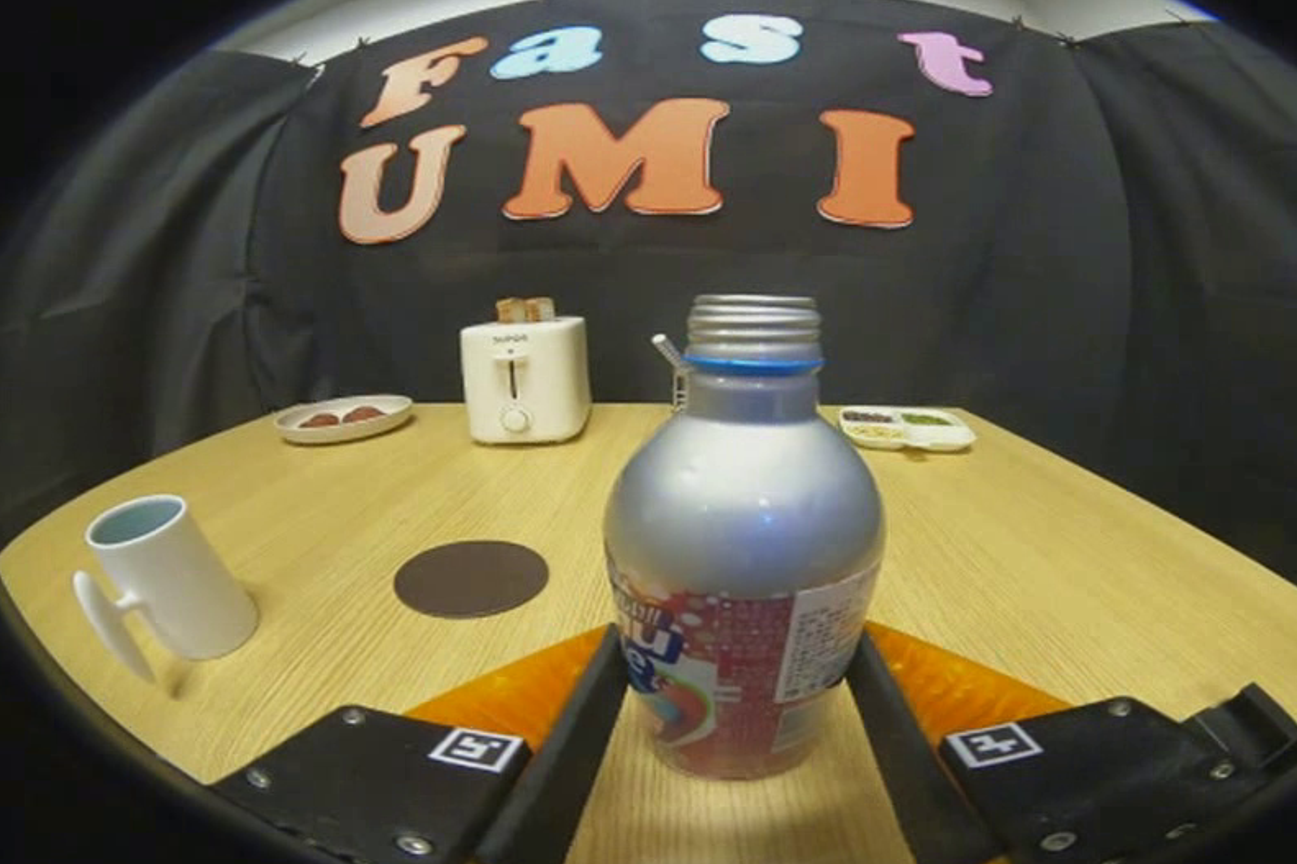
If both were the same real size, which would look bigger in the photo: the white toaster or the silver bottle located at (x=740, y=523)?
The silver bottle
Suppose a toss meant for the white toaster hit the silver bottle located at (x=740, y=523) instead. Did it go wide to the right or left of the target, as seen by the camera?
Right
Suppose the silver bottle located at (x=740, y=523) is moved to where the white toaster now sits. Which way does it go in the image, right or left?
Left
